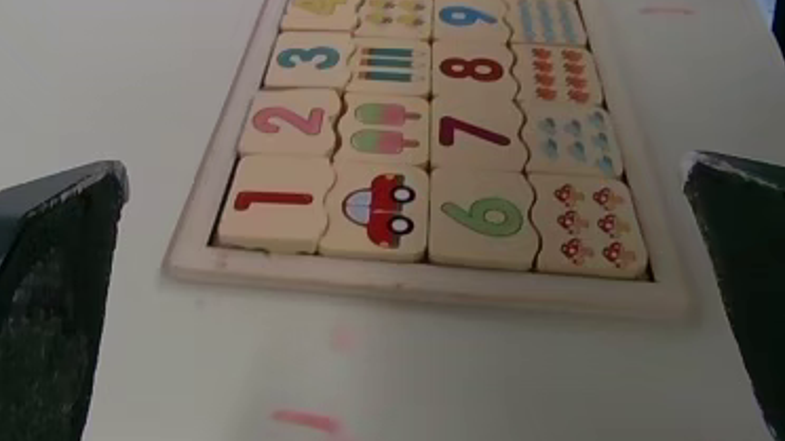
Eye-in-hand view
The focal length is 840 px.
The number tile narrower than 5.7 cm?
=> yes
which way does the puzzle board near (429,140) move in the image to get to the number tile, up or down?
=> down
